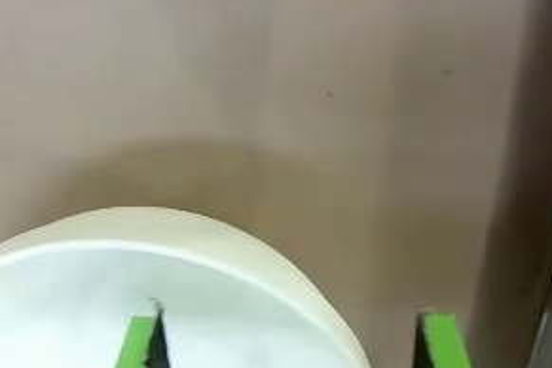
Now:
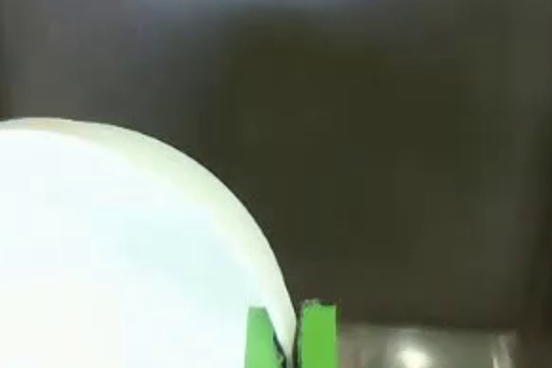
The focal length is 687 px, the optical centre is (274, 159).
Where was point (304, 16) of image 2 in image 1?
out of view
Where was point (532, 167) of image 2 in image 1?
out of view
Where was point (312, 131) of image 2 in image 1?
out of view
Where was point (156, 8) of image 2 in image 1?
out of view
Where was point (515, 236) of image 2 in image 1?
out of view
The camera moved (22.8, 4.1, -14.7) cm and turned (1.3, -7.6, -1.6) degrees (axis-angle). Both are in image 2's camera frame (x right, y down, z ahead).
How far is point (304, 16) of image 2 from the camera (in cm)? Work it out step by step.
In image 1: out of view, so can't triangulate
Depth ~ 26.7 cm
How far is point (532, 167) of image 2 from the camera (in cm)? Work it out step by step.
In image 1: out of view, so can't triangulate
Depth ~ 27.6 cm
